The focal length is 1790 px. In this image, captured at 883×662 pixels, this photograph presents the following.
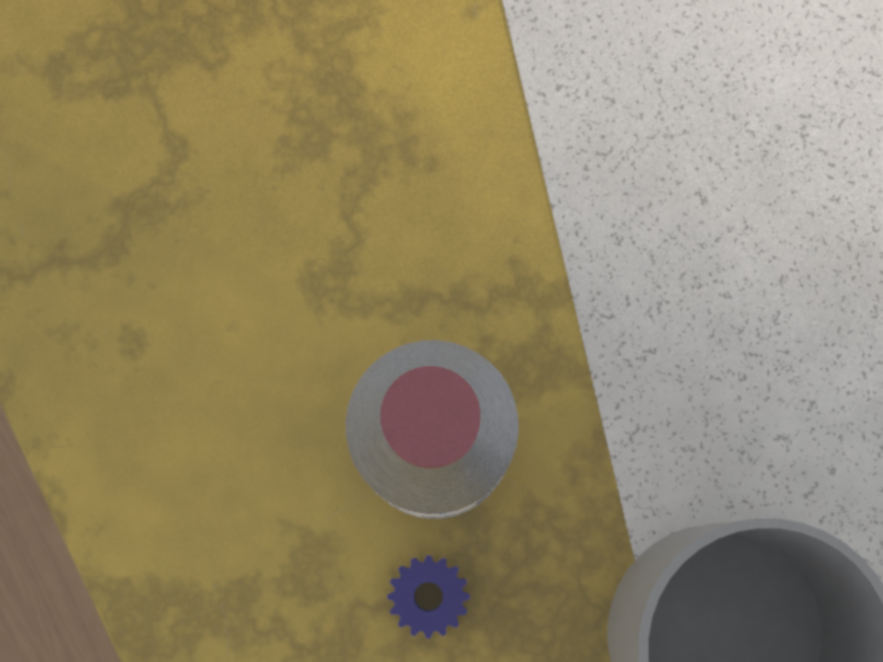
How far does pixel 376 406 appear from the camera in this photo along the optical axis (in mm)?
557

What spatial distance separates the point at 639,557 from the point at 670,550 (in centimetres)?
7.2

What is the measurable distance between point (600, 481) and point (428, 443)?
0.498 feet

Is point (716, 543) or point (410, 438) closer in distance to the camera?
point (410, 438)

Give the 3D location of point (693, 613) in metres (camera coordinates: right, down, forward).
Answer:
(0.093, 0.104, 0.656)

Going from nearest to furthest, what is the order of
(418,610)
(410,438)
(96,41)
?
(410,438) < (418,610) < (96,41)

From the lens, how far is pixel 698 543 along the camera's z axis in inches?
21.81

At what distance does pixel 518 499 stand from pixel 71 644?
0.877m

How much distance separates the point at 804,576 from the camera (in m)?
0.653

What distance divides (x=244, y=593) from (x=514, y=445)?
14.6 centimetres

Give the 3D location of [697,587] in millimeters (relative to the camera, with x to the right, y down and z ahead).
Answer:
(94, 94, 657)

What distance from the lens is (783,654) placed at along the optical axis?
2.147ft

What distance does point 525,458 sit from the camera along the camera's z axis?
2.195 feet

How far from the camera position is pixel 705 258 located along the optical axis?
677 mm

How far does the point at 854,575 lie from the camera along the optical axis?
0.567 metres

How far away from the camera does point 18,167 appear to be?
26.92 inches

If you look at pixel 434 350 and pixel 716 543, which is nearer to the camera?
pixel 434 350

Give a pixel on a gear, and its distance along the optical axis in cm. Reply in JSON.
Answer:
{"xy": [414, 610], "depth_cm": 64.4}
